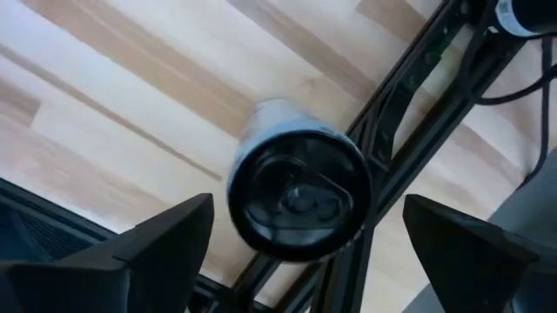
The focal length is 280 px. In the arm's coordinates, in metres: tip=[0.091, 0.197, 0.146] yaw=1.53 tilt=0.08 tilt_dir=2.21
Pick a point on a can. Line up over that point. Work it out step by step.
Can: pixel (298, 187)
Where the gripper would land: (311, 206)
Error right in the picture ≈ -0.004 m
Error up in the picture ≈ 0.009 m
Picture right, in the arm's axes = (cos(yaw), sin(yaw)) = (cos(1.53), sin(1.53)) = (0.041, 0.999)
Picture up, in the arm's axes = (-sin(yaw), cos(yaw)) = (-0.999, 0.041)
Move = error right × picture right + error up × picture up = -0.004 × (0.041, 0.999) + 0.009 × (-0.999, 0.041) = (-0.009, -0.004) m
Target = tip + move = (0.091, 0.197) + (-0.009, -0.004) = (0.082, 0.193) m
Length of the move = √((-0.009)² + (-0.004)²) = 0.010 m
Lined up to begin with (within 0.02 m)? 0.010 < 0.02, so yes
